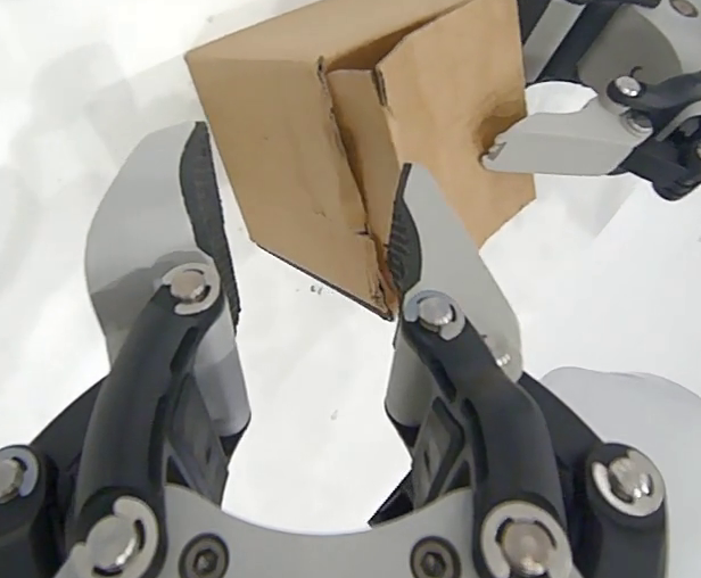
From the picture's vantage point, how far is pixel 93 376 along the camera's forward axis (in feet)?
0.661

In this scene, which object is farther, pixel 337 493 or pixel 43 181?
pixel 337 493

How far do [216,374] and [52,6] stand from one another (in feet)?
0.431

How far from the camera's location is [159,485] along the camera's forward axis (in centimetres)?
6.9

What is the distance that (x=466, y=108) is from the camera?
0.157 metres

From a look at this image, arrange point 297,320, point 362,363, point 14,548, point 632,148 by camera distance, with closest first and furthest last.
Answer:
point 14,548 < point 632,148 < point 297,320 < point 362,363

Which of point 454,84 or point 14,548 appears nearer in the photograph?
point 14,548

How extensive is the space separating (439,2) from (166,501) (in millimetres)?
147

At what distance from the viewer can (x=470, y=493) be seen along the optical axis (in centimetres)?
7.1

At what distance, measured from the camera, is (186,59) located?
0.581ft

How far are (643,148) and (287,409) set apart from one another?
7.44 inches

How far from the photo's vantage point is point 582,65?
0.217m

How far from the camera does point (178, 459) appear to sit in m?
0.078

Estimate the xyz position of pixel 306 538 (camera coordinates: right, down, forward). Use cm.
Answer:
(-0.5, 2.8, 6.7)

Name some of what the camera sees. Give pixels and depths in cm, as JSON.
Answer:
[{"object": "slit", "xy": [349, 139], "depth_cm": 14.2}]

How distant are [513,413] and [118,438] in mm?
52

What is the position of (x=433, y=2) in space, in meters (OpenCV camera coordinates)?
(0.025, -0.085, 0.152)

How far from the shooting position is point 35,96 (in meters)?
0.153
